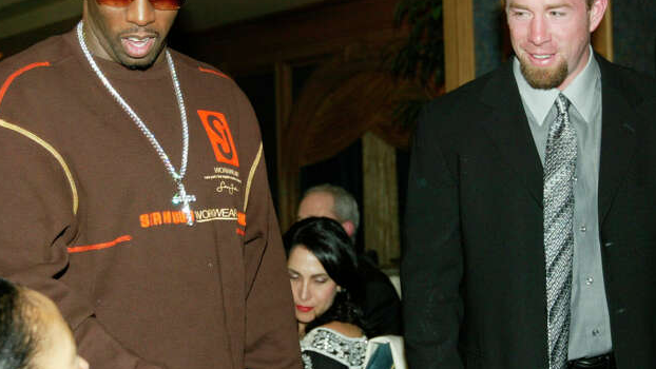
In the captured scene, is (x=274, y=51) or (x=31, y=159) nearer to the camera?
(x=31, y=159)

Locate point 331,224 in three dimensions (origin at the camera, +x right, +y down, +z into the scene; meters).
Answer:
(0.01, 0.15, 3.54)

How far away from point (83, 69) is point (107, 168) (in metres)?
0.18

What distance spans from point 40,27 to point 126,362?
27.4ft

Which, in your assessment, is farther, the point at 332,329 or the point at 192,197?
the point at 332,329

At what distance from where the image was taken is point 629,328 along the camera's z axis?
185 centimetres

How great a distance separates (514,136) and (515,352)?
1.46ft

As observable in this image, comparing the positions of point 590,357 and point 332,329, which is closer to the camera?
point 590,357

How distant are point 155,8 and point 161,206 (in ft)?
1.03

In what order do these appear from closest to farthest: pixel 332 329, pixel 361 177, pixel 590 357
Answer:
1. pixel 590 357
2. pixel 332 329
3. pixel 361 177

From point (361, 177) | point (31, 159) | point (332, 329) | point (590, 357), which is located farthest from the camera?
point (361, 177)

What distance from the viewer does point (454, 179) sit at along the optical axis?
1.94 meters

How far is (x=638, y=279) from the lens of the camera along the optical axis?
187 cm

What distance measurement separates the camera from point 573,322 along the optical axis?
6.15ft

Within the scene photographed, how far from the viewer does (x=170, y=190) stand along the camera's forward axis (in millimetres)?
1450

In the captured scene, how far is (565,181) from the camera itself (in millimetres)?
1870

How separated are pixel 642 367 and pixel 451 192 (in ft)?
1.72

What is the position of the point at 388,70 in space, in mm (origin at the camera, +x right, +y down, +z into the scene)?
(504, -949, 7709)

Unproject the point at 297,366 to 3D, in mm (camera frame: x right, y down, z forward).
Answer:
(-54, 326, 1650)

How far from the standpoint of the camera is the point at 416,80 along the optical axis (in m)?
7.08

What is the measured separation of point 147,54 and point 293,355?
1.90 feet

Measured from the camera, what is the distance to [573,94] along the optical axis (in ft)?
6.42

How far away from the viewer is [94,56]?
1.52 metres
